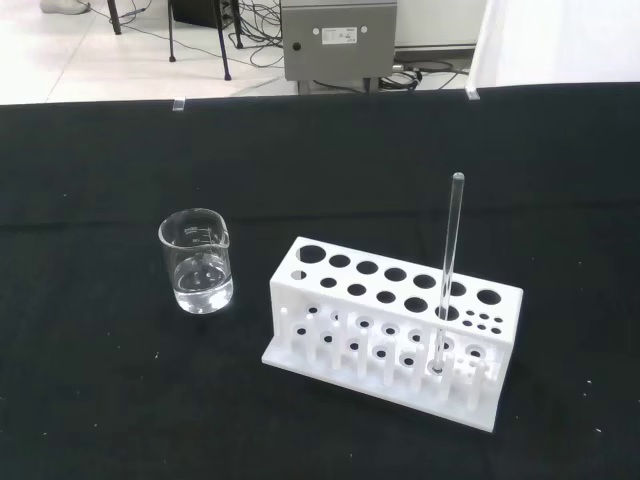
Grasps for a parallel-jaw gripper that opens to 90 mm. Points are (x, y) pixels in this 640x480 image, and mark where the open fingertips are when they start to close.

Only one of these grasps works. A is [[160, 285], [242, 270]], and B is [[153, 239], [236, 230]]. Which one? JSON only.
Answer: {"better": "B", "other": "slips"}

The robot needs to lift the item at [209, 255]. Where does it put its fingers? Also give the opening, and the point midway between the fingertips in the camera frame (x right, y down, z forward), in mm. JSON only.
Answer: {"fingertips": [[153, 256], [237, 241]], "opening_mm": 88, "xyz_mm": [-134, 8, 647]}

